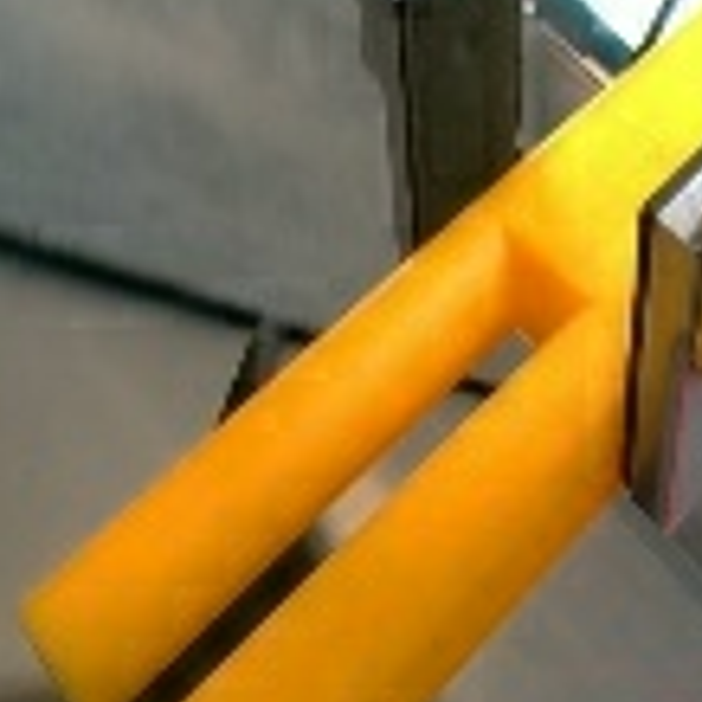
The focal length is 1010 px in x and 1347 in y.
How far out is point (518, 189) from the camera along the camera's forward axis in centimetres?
14.9

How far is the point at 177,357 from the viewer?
384mm

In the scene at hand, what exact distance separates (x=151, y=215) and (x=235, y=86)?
0.072 m

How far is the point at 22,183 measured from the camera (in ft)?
1.221

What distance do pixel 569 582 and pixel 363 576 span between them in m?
0.337

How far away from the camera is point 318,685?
0.373ft

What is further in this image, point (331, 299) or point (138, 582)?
point (331, 299)

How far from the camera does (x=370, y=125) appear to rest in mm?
528

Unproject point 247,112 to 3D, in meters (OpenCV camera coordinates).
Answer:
(-0.042, -0.076, 0.461)

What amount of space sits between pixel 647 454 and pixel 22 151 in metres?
0.299

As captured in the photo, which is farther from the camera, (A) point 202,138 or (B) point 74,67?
(A) point 202,138

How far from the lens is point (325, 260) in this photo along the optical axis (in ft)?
1.583

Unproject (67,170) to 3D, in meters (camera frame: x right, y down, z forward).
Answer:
(-0.098, -0.046, 0.387)

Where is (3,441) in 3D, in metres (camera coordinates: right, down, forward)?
(-0.091, 0.019, 0.285)

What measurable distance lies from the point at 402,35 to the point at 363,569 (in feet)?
0.172

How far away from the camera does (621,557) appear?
0.502 m

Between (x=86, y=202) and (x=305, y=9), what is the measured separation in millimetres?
160

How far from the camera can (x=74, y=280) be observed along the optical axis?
1.268 feet

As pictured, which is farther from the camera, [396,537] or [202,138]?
[202,138]

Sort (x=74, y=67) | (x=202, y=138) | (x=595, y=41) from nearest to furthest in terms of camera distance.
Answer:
(x=74, y=67), (x=202, y=138), (x=595, y=41)

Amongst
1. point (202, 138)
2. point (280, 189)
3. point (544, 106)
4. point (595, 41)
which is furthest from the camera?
point (595, 41)

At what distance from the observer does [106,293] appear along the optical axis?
39.4 cm

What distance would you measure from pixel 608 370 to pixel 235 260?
32.2 centimetres
